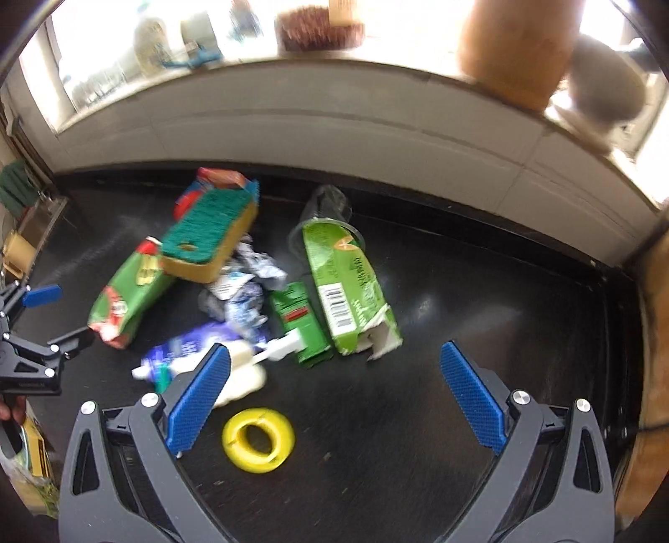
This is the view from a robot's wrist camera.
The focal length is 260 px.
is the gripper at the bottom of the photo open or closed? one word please open
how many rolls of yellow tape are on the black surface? just one
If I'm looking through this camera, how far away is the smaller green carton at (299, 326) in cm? 20.3 cm
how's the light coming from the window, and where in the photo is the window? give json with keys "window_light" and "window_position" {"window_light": "very bright, overexposed", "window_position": "top"}
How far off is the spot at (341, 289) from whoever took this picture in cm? 19.9 cm
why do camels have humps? their humps store fat that they can use for energy when food is scarce.
